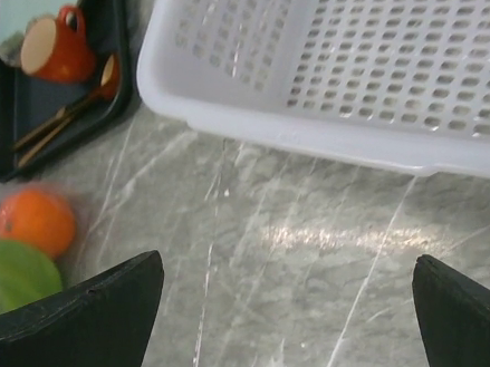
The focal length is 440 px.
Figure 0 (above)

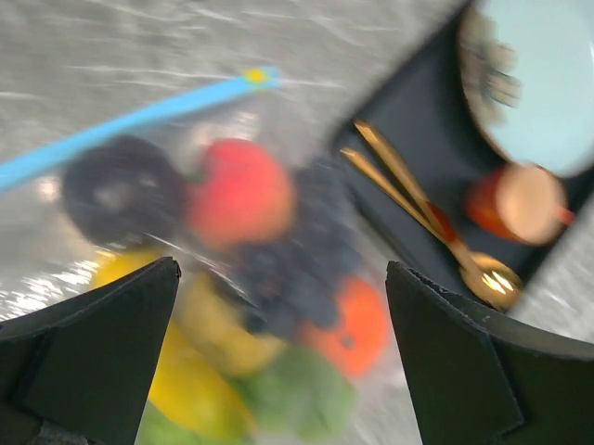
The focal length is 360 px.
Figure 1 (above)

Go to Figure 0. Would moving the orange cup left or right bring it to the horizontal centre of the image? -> Right.
